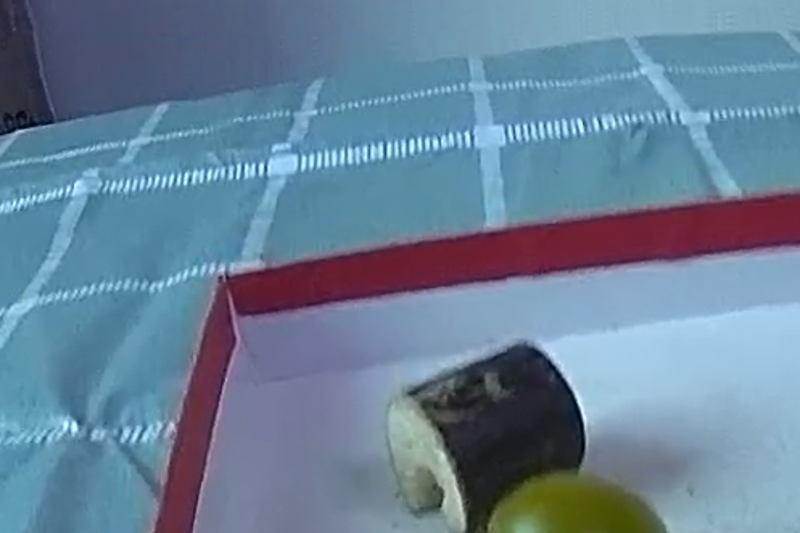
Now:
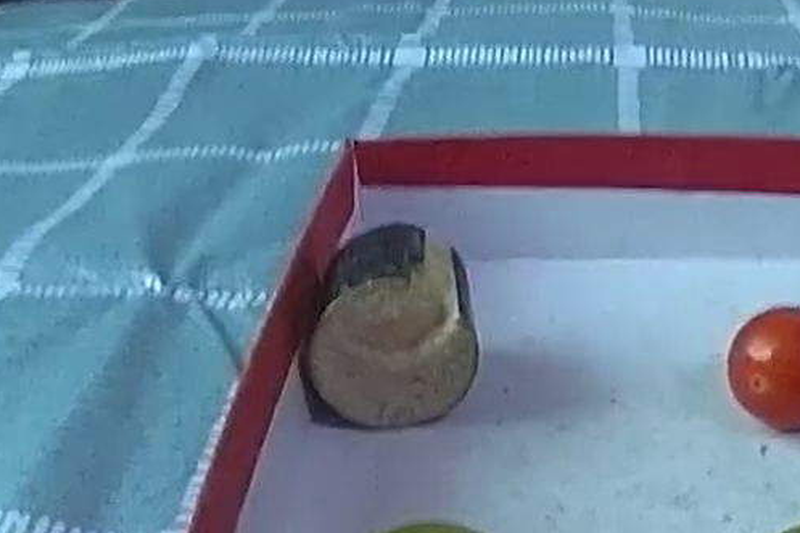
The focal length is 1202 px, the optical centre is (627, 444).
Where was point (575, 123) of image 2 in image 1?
[437, 222]
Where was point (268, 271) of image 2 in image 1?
[173, 402]
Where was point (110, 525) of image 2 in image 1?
out of view
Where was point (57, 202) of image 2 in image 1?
out of view
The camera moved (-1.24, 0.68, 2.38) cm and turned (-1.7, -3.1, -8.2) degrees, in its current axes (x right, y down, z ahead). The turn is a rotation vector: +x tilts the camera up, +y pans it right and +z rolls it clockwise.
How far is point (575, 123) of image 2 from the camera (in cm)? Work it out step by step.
Match in image 1: (437, 222)
Lens distortion: too large to triangulate
Depth by eye: about 42.3 cm
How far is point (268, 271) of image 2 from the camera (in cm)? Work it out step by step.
Match in image 1: (173, 402)
Lens distortion: too large to triangulate
Depth by eye: about 31.4 cm
